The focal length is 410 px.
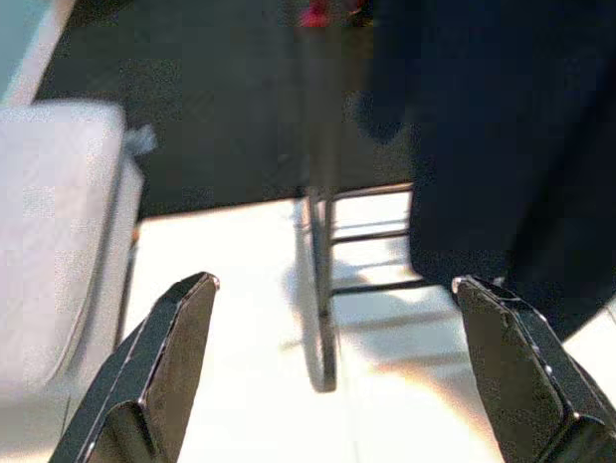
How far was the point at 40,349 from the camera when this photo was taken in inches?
20.00

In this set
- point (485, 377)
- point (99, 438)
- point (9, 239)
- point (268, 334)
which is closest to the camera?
point (99, 438)

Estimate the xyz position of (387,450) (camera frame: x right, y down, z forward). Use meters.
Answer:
(0.145, 0.400, 0.732)

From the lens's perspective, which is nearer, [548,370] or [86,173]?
[548,370]

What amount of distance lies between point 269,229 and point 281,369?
354 mm

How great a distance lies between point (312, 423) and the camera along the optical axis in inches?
29.71

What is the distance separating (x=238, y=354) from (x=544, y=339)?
2.668 feet

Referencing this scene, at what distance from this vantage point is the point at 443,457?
2.361 ft

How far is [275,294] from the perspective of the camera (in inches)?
35.86

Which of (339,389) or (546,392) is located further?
(339,389)

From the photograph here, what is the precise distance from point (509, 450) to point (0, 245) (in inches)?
27.58

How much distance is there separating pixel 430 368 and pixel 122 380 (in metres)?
0.812

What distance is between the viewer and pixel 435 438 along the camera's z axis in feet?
2.423

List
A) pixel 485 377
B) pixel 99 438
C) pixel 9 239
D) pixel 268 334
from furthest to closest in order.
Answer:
pixel 268 334
pixel 9 239
pixel 485 377
pixel 99 438

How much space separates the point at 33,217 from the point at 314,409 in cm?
58.3

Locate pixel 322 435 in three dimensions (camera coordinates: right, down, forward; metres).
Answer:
(0.028, 0.378, 0.744)

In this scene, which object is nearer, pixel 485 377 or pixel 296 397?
pixel 485 377

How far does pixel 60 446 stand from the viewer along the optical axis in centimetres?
6.1

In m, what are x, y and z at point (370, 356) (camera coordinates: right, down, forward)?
(0.129, 0.258, 0.829)

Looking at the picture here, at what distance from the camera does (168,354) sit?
0.077 m

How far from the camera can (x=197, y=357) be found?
0.305 ft

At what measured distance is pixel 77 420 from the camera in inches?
2.56

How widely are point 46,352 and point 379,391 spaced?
1.879 ft
